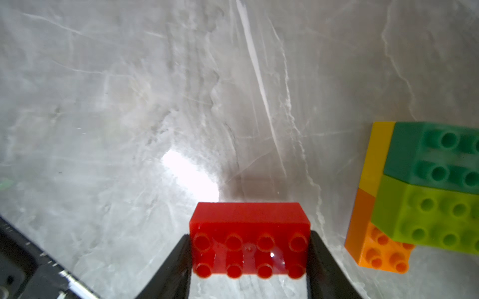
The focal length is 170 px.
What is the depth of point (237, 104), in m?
0.129
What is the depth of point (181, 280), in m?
0.064
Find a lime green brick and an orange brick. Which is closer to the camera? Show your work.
Lime green brick: pixel (419, 215), depth: about 9.2 cm
Orange brick: pixel (380, 253), depth: about 11.7 cm
Compare the depths: 9.2 < 11.7
Answer: lime green brick
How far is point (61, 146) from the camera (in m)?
0.143
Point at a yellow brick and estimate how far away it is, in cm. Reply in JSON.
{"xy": [383, 128], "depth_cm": 11.4}
